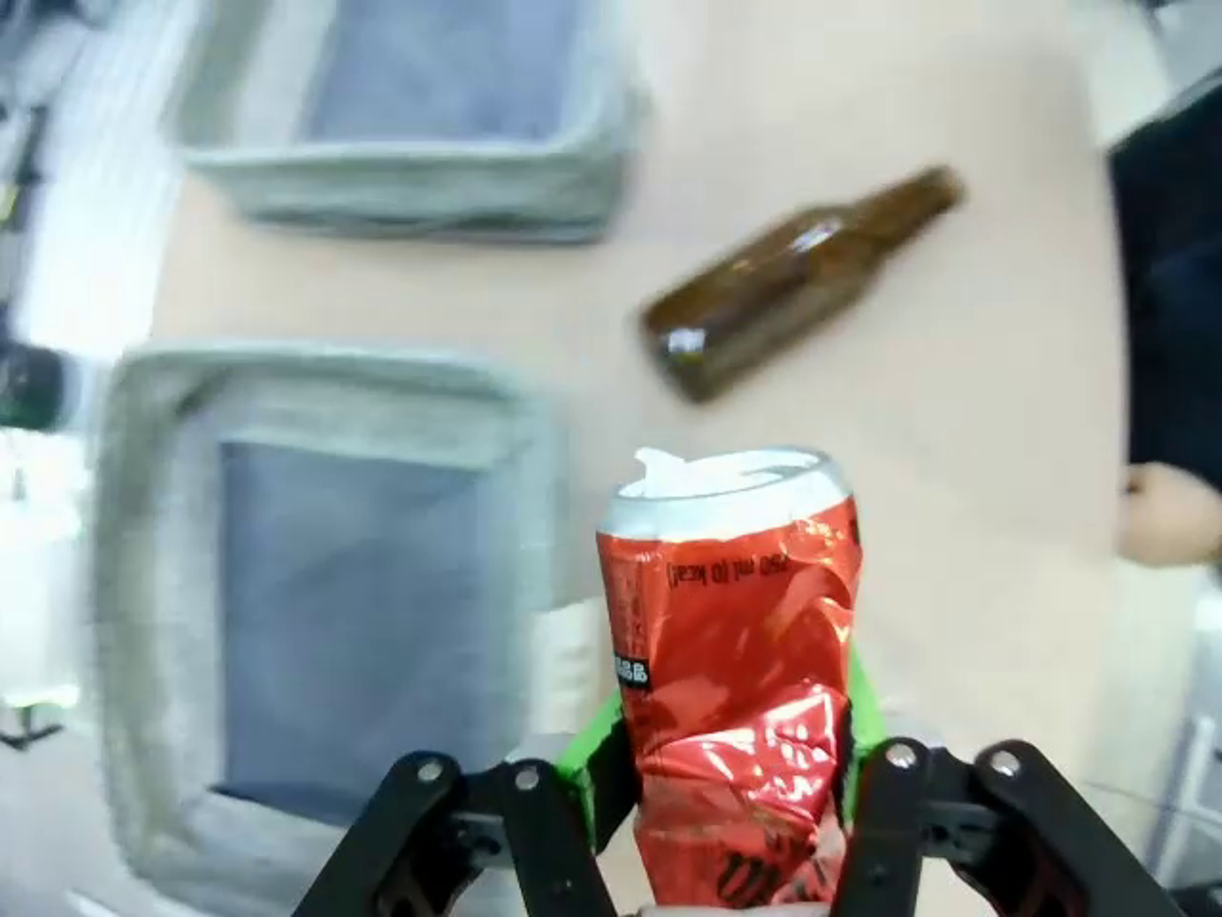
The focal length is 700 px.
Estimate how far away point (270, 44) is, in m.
0.331
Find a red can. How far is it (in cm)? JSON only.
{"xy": [728, 553], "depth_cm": 10.7}
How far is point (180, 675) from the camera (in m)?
0.332
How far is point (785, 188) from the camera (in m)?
0.339
